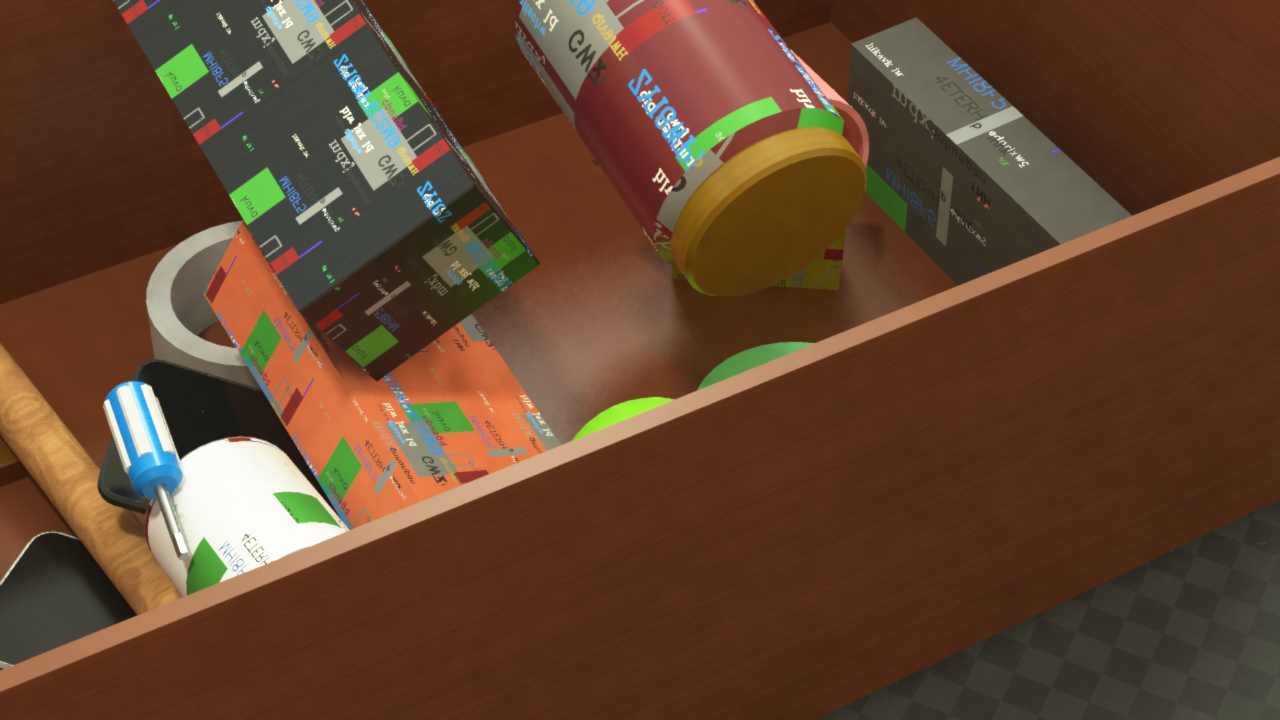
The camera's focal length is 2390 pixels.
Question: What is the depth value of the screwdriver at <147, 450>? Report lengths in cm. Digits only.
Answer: 91.5

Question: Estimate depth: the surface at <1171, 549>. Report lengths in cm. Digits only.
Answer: 106.2

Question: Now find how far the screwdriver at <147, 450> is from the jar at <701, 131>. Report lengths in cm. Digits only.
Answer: 24.4

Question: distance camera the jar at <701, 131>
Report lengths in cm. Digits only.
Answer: 89.4

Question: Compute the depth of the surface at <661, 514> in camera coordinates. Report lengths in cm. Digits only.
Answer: 83.6

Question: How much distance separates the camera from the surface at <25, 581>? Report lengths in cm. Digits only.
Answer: 101.1

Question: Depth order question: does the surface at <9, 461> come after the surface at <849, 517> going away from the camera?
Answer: Yes

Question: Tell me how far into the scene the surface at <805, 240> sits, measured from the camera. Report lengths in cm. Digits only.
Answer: 93.6

